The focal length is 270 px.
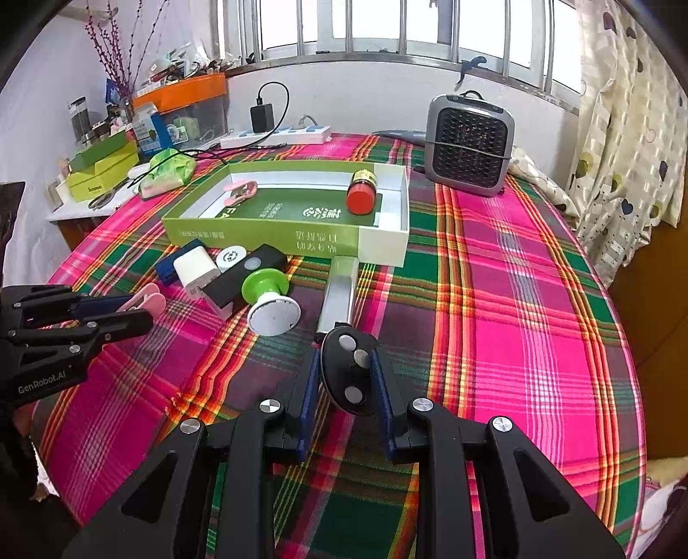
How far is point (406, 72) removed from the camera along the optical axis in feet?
1.614

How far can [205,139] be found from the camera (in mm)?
608

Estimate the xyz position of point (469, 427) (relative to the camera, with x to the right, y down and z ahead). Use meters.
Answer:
(0.041, 0.044, 0.069)

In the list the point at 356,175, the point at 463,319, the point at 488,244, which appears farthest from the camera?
the point at 356,175

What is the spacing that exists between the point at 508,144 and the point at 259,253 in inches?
12.58

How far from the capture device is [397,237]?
0.624 ft

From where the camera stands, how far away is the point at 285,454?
0.065 m

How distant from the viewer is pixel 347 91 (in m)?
0.564

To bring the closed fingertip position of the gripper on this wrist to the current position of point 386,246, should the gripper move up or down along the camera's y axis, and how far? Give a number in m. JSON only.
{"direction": "up", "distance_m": 0.069}

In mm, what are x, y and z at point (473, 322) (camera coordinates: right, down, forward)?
(94, 24, 171)

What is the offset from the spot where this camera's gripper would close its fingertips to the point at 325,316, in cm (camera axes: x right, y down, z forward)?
(-1.2, -1.9, 3.8)

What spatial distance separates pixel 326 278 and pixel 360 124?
0.614 meters

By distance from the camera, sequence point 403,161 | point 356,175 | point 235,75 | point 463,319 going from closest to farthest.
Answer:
point 463,319 → point 356,175 → point 403,161 → point 235,75

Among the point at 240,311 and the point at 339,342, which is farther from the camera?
the point at 240,311

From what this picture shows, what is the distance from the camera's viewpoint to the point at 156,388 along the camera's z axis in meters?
0.135

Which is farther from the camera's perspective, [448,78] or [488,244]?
[448,78]

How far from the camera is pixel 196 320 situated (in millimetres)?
175

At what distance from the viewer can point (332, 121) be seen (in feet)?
2.085

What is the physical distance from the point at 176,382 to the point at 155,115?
74.3 cm

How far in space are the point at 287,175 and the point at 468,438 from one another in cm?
33.5

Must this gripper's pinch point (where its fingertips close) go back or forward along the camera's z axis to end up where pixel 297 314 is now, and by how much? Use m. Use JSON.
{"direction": "forward", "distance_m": 0.033}

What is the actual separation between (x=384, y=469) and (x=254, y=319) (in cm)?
11.1

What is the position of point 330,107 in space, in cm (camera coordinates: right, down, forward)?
(-3.2, -50.0, 60.5)

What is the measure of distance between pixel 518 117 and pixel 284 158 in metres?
0.618

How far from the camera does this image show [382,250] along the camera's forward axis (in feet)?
0.662

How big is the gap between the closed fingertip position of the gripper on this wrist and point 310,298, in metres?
0.072

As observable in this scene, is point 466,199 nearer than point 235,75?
Yes
